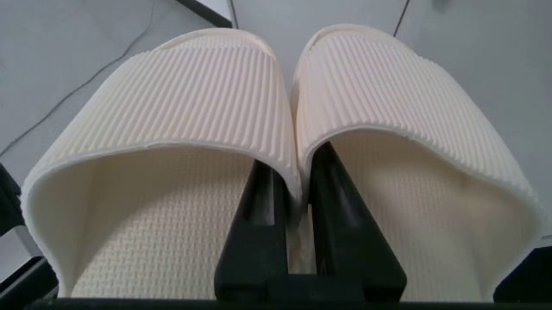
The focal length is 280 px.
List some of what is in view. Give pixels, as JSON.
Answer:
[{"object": "cream slippers", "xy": [258, 112]}]

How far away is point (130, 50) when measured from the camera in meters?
1.083
